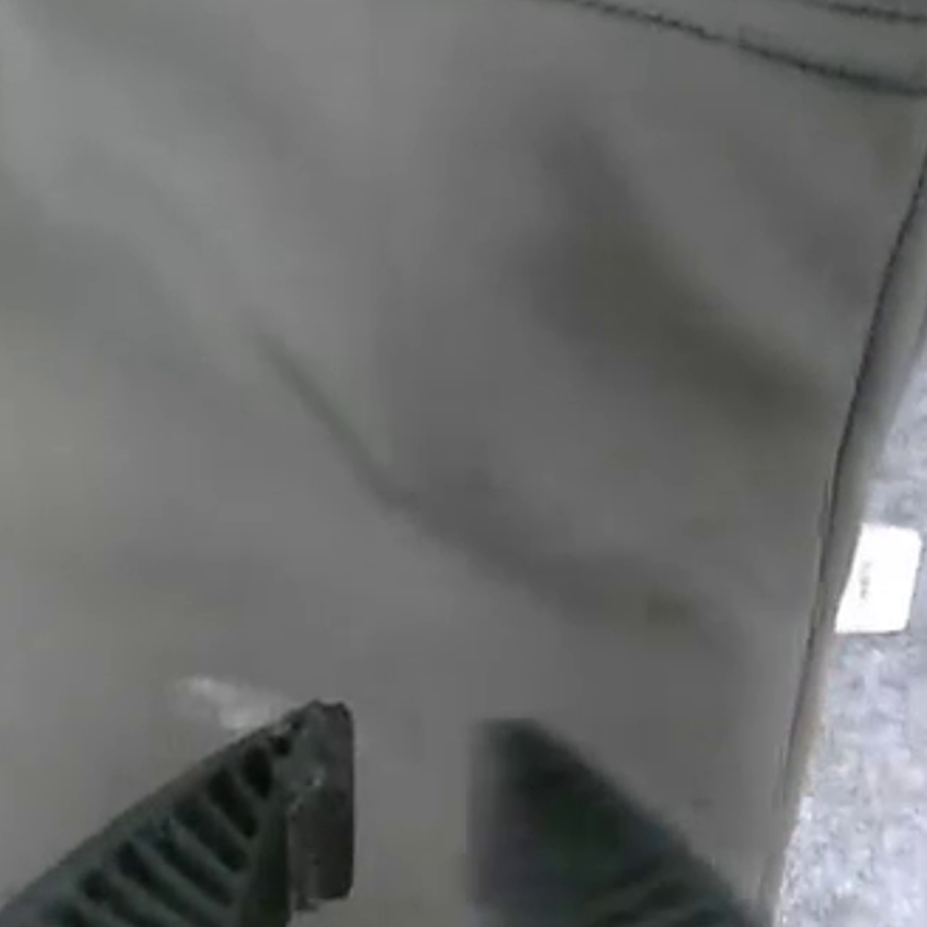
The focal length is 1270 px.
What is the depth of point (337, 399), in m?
0.17
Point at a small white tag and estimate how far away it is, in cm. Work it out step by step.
Location: (883, 577)
Edges: (870, 635), (891, 527)
Apparent size = √((891 − 870)² + (635 − 527)²) = 110 px
Actual size ≈ 1.9 cm
Distance = focal length × actual size ÷ apparent size = 1270 × 1.9 ÷ 110 = 21.9 cm
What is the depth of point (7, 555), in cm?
18.1
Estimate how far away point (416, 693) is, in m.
0.19
